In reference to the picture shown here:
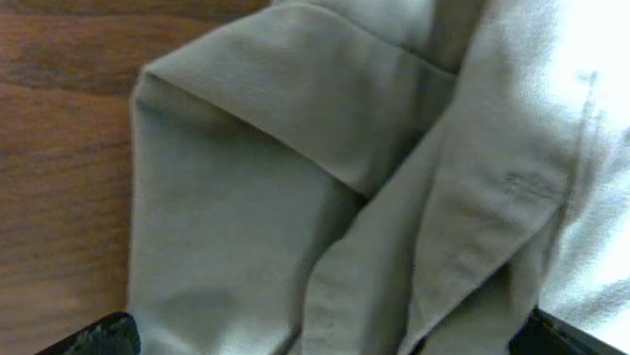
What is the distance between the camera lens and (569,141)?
8.8 cm

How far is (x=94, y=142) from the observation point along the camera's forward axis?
9.1 cm

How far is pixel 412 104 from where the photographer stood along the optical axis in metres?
0.09

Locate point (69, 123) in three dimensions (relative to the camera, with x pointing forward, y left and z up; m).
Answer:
(0.090, 0.054, 0.012)

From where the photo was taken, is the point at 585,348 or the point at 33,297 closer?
the point at 585,348

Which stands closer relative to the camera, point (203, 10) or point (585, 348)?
point (585, 348)

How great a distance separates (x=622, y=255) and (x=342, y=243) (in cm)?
7.0

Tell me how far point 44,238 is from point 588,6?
13.3cm

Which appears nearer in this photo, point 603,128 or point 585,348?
point 585,348

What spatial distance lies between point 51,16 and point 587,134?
12.1 cm

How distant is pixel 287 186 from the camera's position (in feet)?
0.31

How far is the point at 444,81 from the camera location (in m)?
0.09

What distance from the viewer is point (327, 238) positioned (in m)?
0.10

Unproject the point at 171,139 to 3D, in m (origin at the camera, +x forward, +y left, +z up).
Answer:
(0.090, 0.032, 0.008)

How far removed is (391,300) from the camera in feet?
0.30

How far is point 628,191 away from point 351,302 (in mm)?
73

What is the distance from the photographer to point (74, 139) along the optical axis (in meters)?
0.09

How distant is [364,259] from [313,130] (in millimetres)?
32

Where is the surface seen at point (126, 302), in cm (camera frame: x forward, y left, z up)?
(9.7, 4.6, -3.0)

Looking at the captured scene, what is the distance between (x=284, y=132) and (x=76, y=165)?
0.156 ft

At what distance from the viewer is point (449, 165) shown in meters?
0.09
